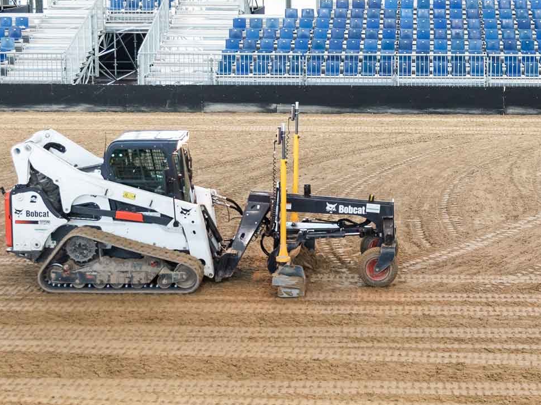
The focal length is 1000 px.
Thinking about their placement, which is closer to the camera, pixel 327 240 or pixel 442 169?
pixel 327 240

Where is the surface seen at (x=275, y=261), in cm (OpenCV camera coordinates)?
(6, 72, 1222)

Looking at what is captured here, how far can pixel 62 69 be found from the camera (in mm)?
28842

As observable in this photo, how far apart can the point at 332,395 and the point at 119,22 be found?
2537 centimetres

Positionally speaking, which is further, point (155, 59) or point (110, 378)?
point (155, 59)

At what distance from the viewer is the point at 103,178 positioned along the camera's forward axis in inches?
464

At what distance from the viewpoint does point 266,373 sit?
9464mm

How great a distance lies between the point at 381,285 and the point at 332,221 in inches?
49.3

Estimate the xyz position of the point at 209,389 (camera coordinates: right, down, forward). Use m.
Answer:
(-0.55, 1.69, 9.09)

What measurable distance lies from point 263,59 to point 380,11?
5.71 metres

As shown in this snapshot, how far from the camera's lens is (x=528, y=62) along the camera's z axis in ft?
91.9

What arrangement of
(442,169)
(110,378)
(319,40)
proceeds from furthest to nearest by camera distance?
(319,40), (442,169), (110,378)

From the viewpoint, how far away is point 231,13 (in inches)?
1309

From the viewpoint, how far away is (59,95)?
87.9 feet

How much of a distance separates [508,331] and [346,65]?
18703mm

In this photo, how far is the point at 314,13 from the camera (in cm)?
3237

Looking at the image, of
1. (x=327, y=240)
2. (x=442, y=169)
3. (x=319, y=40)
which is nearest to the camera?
(x=327, y=240)

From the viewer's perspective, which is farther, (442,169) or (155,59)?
(155,59)

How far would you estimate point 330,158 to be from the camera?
20382mm

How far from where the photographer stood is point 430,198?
56.0ft

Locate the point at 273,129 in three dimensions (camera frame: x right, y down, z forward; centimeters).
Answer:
(7, -173, 2364)

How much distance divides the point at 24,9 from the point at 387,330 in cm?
2982

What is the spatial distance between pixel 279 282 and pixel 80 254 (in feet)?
7.72
